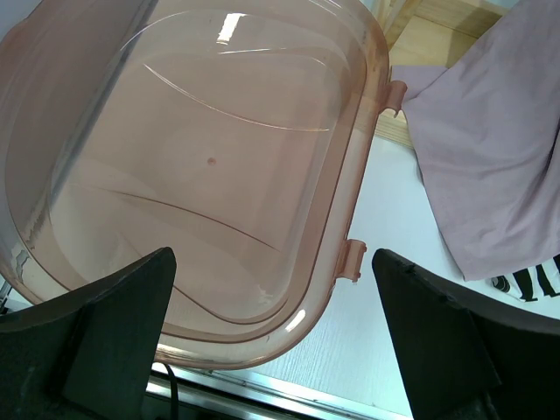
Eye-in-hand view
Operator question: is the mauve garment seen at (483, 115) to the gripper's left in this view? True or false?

false

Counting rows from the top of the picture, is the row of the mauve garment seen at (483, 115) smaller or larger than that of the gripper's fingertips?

smaller

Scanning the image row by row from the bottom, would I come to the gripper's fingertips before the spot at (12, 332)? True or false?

false

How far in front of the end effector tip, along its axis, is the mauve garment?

approx. 29.7 cm

